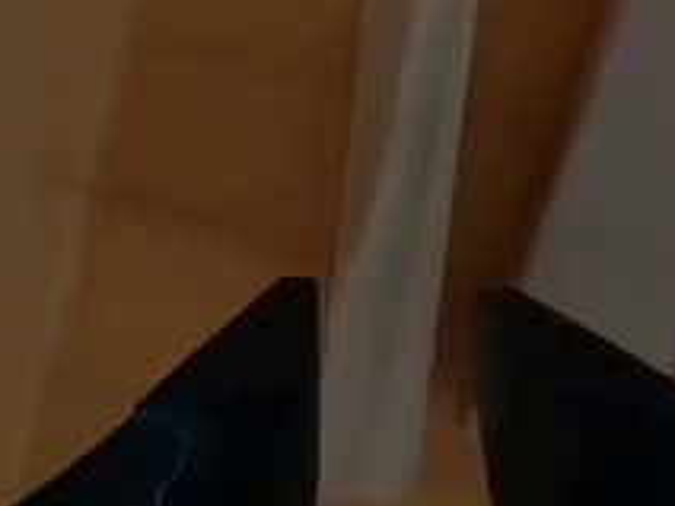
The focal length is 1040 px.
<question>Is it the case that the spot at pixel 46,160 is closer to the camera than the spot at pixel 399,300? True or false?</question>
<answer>False.</answer>
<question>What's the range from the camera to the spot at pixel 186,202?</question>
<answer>16.3 cm.</answer>
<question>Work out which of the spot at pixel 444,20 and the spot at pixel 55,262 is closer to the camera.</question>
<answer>The spot at pixel 444,20.</answer>
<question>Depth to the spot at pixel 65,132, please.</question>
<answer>16.1 cm.</answer>
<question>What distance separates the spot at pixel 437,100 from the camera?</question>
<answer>13.0 cm.</answer>
